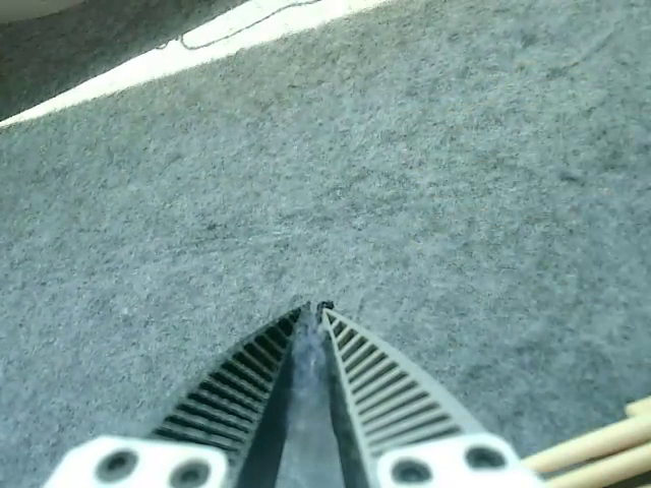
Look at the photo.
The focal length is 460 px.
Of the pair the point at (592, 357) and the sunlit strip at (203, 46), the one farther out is the sunlit strip at (203, 46).
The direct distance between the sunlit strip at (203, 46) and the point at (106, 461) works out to 0.306 metres.
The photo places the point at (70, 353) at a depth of 0.243 metres.
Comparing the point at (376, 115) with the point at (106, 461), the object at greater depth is the point at (376, 115).
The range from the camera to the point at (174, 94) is 0.310 metres.
